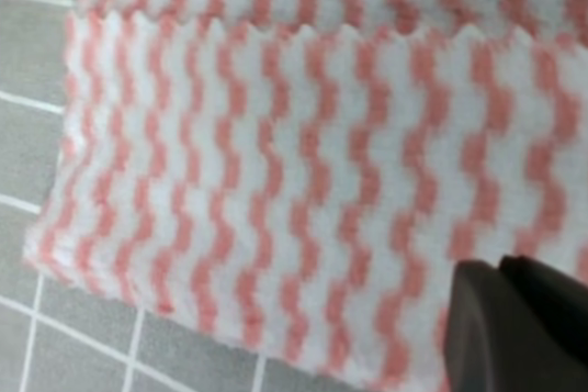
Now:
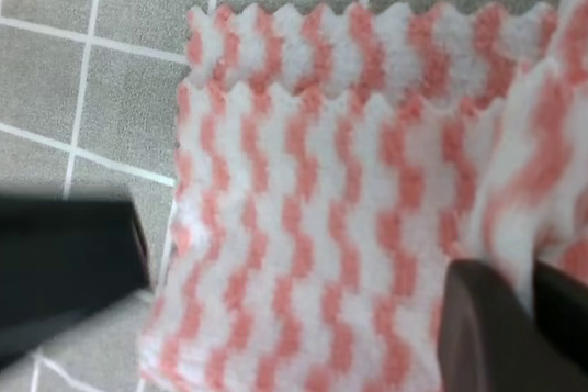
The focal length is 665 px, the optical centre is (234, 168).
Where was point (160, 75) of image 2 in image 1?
[53, 17]
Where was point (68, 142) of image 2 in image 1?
out of view
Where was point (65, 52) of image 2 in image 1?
out of view
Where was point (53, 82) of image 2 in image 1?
out of view
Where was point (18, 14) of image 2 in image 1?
out of view
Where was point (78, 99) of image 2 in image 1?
out of view
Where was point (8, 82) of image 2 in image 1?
out of view
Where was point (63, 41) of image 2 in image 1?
out of view
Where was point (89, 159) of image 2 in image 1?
out of view
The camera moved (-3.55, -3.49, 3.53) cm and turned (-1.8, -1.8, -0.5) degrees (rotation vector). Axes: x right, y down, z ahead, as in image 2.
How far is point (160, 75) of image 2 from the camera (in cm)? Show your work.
In image 1: (53, 17)
Lens distortion: small
Corrected for the turn = (53, 17) rotated by (1.8, 1.8, 0.5) degrees = (75, -5)
Disparity in x = 75 - 160 = -85 px
Pixels from centre = 75 - 234 = -159 px
Depth = (focal length * move right - pixels from centre * move ahead) / disparity = (665 * (-3.55) - (-159) * 3.53) / (-85) = (-2360.75 - (-561.27)) / (-85) = -1799.48 / (-85) = 21.2 cm
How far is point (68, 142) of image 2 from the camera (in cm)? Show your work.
In image 1: out of view, so can't triangulate
Depth by eye: about 23.7 cm
